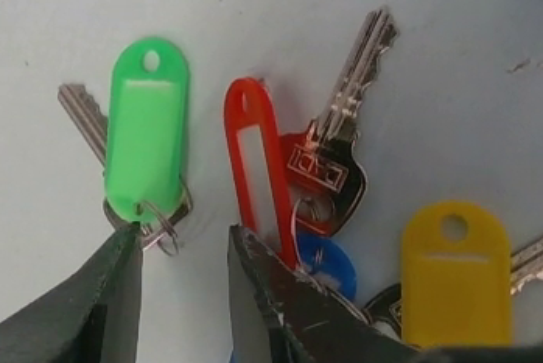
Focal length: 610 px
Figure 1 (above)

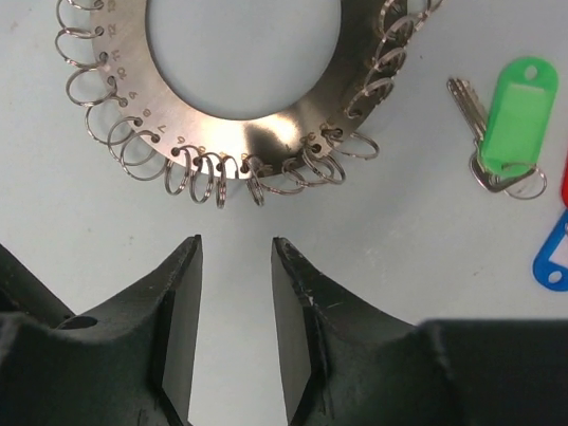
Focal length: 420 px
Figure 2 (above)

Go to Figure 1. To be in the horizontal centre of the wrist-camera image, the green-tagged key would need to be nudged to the right.
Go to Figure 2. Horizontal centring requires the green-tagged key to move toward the left.
